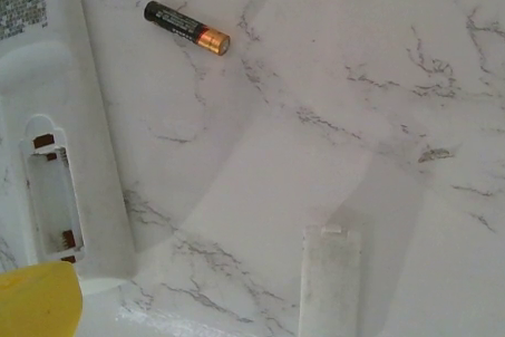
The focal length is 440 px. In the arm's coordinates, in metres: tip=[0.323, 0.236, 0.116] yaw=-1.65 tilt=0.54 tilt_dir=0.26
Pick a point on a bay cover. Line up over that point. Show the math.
Bay cover: at (331, 291)
Going straight down, the gripper lands at: (341, 217)
Offset right in the image ~ -0.004 m
Offset up in the image ~ -0.031 m
Image right, in the arm's axes = (cos(yaw), sin(yaw)) = (cos(-1.65), sin(-1.65)) = (-0.079, -0.997)
Image up, in the arm's axes = (-sin(yaw), cos(yaw)) = (0.997, -0.079)
Move = offset right * image right + offset up * image up = -0.004 * (-0.079, -0.997) + (-0.031) * (0.997, -0.079) = (-0.031, 0.006) m
Goal = tip + move = (0.323, 0.236) + (-0.031, 0.006) = (0.292, 0.242) m
Distance to move = sqrt((-0.031)**2 + 0.006**2) = 0.032 m
Lined up already (within 0.02 m)? 0.032 >= 0.02, so no
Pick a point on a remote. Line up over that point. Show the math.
Remote: at (47, 90)
Going straight down, the gripper lands at: (341, 217)
Offset right in the image ~ -0.134 m
Offset up in the image ~ 0.057 m
Image right, in the arm's axes = (cos(yaw), sin(yaw)) = (cos(-1.65), sin(-1.65)) = (-0.079, -0.997)
Image up, in the arm's axes = (-sin(yaw), cos(yaw)) = (0.997, -0.079)
Move = offset right * image right + offset up * image up = -0.134 * (-0.079, -0.997) + 0.057 * (0.997, -0.079) = (0.067, 0.129) m
Goal = tip + move = (0.323, 0.236) + (0.067, 0.129) = (0.390, 0.365) m
Distance to move = sqrt(0.067**2 + 0.129**2) = 0.145 m
Lined up already (within 0.02 m)? 0.145 >= 0.02, so no
